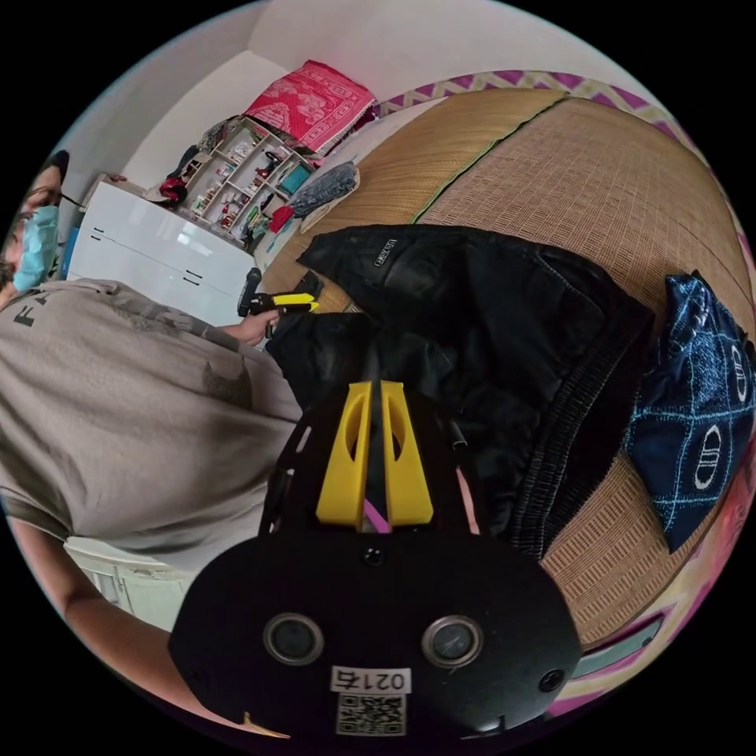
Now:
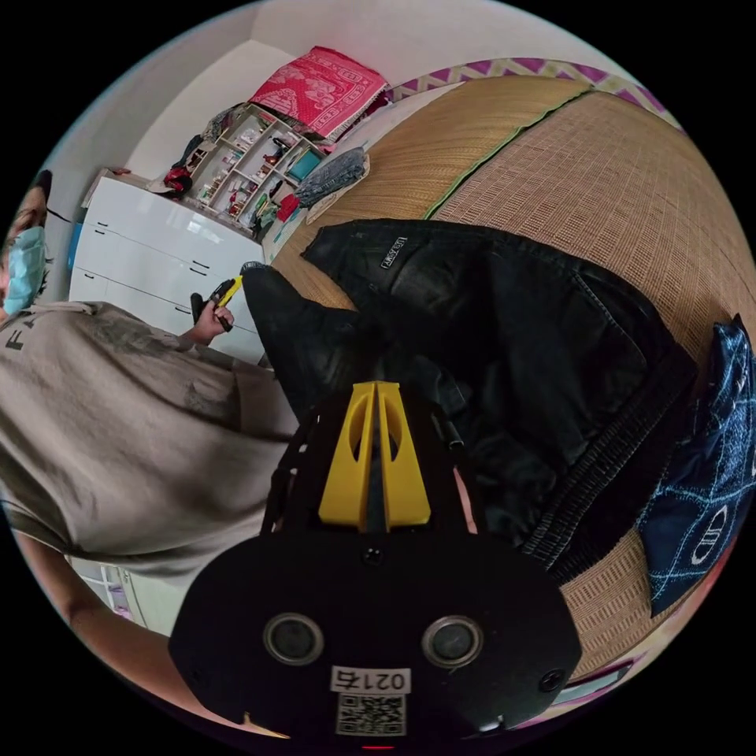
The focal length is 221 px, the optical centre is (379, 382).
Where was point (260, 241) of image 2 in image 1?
[251, 252]
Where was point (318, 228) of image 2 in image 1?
[312, 236]
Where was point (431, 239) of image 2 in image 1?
[417, 239]
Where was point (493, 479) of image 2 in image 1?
[484, 425]
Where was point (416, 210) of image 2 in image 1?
[403, 216]
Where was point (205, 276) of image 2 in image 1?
[198, 285]
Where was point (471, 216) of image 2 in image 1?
[450, 219]
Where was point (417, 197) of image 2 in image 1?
[404, 205]
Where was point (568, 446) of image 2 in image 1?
[545, 384]
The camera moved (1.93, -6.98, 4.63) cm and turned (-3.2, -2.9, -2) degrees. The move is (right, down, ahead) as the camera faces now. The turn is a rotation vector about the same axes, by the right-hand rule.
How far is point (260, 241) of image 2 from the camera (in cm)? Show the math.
Same point in image 1: (251, 252)
Lens distortion: too large to triangulate
Depth: about 173.8 cm
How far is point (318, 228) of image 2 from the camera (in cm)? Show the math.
Same point in image 1: (312, 236)
Lens distortion: too large to triangulate
Depth: about 79.3 cm
